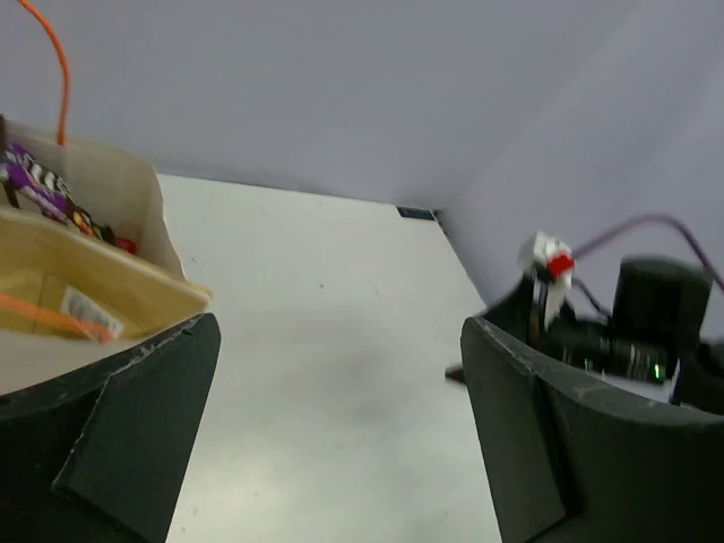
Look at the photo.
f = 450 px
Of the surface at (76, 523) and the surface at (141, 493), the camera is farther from the surface at (141, 493).
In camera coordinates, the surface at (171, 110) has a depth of 0.633 m.
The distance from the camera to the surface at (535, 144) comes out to 0.908 m.
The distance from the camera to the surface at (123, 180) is 0.336 m.
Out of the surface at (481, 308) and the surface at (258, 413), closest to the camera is the surface at (258, 413).
